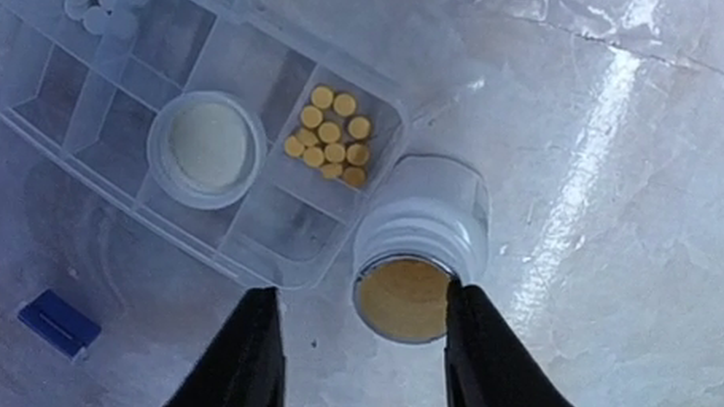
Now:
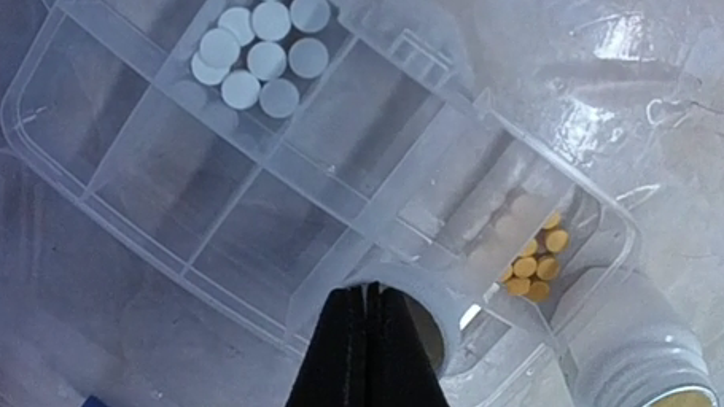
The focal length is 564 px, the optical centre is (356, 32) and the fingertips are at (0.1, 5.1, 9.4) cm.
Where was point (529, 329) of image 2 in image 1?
[352, 217]
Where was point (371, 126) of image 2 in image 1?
[189, 37]
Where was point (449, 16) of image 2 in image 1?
out of view
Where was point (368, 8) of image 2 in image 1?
out of view
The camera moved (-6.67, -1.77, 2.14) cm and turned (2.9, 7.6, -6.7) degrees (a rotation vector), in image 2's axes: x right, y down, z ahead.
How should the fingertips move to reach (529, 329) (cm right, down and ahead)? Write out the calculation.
In image 1: (352, 217)
Lens distortion: too large to triangulate
Estimated depth ≈ 12.3 cm
Right of the camera ≈ 4.3 cm
Down from the camera ≈ 7.4 cm
From the fingertips = (right, down, depth) − fingertips = (4.3, 7.4, 12.3) − (0.1, 5.1, 9.4) = (4.2, 2.3, 2.9) cm
Would the fingertips close on that exact spot? no
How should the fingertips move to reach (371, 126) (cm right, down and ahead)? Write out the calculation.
In image 1: (189, 37)
Lens distortion: small
Corrected for the turn = (189, 37) rotated by (-2.9, -7.6, 6.7) degrees = (103, 41)
Parallax in x = 103 − 371 = -268 px
Pixels from centre = 103 − 356 = -253 px
Depth = (focal length × move right − pixels from centre × move ahead) / parallax = (564 × (-6.67) − (-253) × 2.14) / (-268) = (-3761.88 − (-541.42)) / (-268) = -3220.46 / (-268) = 12.0 cm
Right of the camera = (x − centre x) × depth / focal length = (371 − 356) × 12.0 / 564 = 0.3 cm
Down from the camera = (y − centre y) × depth / focal length = (126 − 32) × 12.0 / 564 = 2.0 cm
From the fingertips = (right, down, depth) − fingertips = (0.3, 2.0, 12.0) − (0.1, 5.1, 9.4) = (0.2, -3.1, 2.6) cm
Would the fingertips close on that exact spot? no
